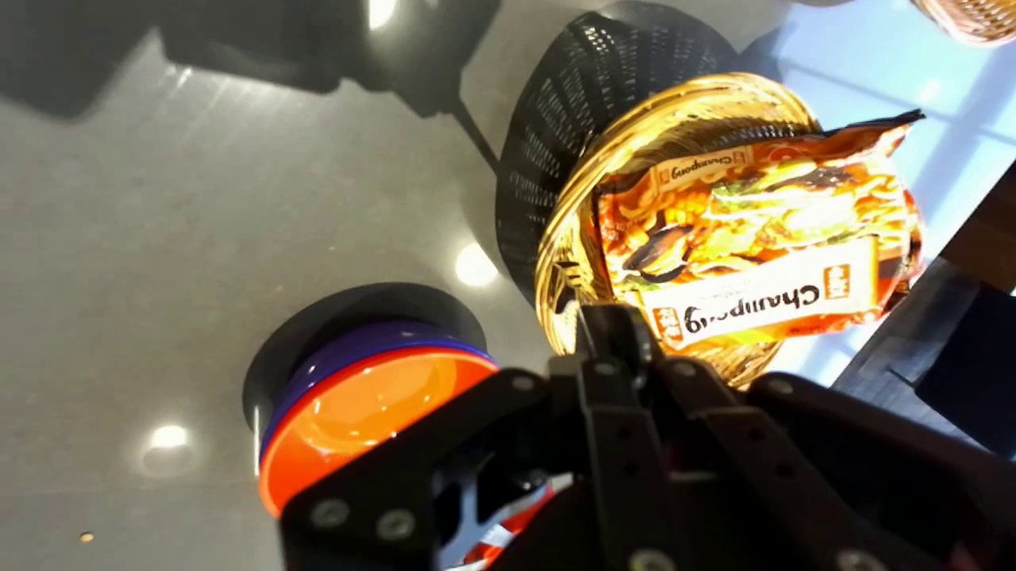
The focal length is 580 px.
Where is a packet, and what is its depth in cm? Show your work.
Pixel: (760, 235)
Opposite edges: (607, 274), (917, 212)
Size in the image = √((917 − 607)² + (274 − 212)²) = 316 px
Real size ≈ 14.8 cm
Distance from the camera = focal length × real size / size in the image = 580 × 14.8 / 316 = 27.2 cm
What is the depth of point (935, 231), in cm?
50.0
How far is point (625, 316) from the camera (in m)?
0.16
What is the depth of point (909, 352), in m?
2.70
